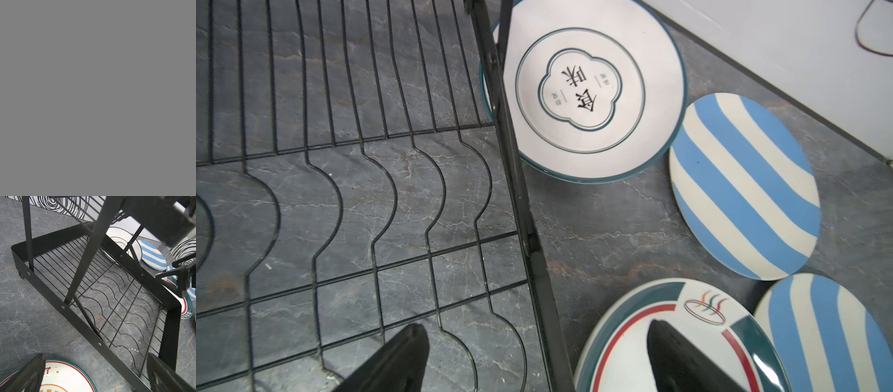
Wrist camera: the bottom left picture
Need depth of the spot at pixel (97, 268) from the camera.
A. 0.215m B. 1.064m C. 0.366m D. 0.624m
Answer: C
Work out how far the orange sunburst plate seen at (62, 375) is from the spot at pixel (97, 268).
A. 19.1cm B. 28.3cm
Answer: B
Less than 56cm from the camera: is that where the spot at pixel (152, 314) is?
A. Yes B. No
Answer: A
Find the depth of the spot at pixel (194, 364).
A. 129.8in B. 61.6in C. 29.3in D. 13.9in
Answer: D
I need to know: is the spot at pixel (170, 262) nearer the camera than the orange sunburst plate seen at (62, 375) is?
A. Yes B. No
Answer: B
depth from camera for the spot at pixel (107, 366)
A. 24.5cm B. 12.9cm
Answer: A
